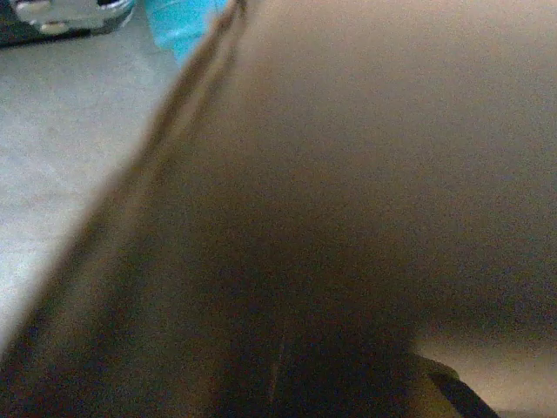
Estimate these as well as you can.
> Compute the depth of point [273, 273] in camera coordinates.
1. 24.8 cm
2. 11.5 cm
2
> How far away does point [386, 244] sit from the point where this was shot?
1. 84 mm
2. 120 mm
2
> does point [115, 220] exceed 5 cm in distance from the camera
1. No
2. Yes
2
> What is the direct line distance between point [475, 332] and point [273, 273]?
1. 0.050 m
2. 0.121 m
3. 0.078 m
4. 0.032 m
3
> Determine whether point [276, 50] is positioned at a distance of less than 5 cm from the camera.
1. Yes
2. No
2
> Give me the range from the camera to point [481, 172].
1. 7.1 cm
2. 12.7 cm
2
